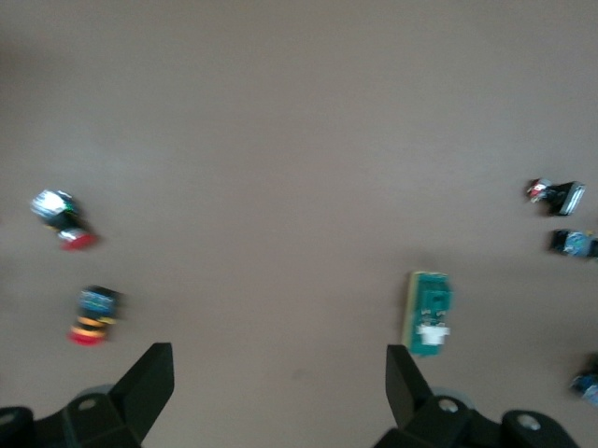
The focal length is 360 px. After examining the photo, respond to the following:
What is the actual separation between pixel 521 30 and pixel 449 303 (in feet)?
1.400

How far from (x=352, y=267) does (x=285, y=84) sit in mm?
284

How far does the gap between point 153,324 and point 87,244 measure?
14.7 cm

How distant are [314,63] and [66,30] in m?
0.339

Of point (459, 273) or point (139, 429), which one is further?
point (459, 273)

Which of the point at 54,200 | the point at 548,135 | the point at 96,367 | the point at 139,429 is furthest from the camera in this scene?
the point at 548,135

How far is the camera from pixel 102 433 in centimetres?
9.0

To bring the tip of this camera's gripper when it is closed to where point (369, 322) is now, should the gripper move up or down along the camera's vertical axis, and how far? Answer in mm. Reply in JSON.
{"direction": "down", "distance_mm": 82}

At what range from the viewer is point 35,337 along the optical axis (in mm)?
508

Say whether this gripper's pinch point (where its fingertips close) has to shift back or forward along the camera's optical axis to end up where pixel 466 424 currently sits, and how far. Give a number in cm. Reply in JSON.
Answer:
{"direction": "back", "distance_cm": 6.7}

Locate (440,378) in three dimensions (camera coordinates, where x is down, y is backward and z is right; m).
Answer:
(0.238, -0.568, 0.219)

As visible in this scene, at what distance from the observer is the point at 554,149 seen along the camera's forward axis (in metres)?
0.560

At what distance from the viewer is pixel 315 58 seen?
20.40 inches

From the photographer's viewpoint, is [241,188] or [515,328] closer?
[241,188]

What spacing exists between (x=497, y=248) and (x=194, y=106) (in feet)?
1.649

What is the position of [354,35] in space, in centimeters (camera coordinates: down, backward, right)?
(-27.8, -52.1, 7.6)

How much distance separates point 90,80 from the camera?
1.617 ft

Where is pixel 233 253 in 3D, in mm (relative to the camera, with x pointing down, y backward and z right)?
(37, -526, -100)

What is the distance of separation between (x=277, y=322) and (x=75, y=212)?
324mm

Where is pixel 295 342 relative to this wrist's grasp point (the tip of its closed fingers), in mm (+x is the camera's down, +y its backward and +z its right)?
(109, -378, 1)

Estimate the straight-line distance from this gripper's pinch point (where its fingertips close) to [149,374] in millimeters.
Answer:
58

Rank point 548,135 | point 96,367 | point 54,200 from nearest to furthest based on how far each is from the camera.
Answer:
point 54,200 → point 96,367 → point 548,135

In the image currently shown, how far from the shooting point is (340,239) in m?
0.539

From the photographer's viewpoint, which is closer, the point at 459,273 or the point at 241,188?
the point at 241,188

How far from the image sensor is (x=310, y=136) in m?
0.525

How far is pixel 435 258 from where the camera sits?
55.4 cm

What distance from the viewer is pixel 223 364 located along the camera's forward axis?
0.535 meters
